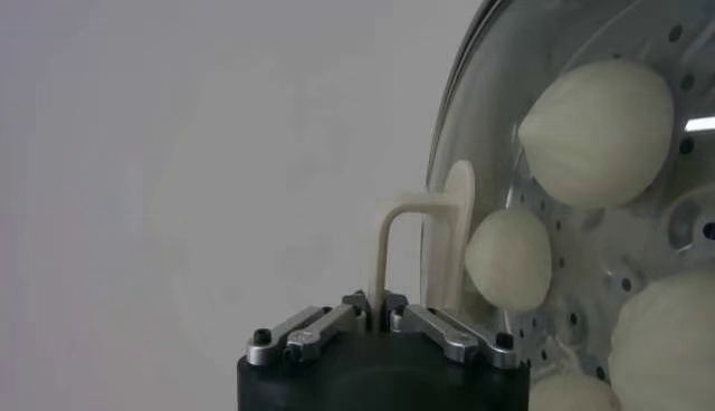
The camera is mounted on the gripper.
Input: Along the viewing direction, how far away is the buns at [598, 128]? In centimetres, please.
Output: The distance between the lens and the buns at [598, 128] is 15.7 cm.
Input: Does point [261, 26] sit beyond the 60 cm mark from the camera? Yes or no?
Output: no
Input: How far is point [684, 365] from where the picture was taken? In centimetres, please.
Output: Point [684, 365] has a depth from the camera of 11.1 cm.
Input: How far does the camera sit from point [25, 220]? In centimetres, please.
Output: Along the camera's viewing axis, point [25, 220] is 43.5 cm out.
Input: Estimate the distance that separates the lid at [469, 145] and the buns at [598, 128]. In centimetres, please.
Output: The Euclidean distance from the lid at [469, 145] to the buns at [598, 128] measures 12.0 cm.
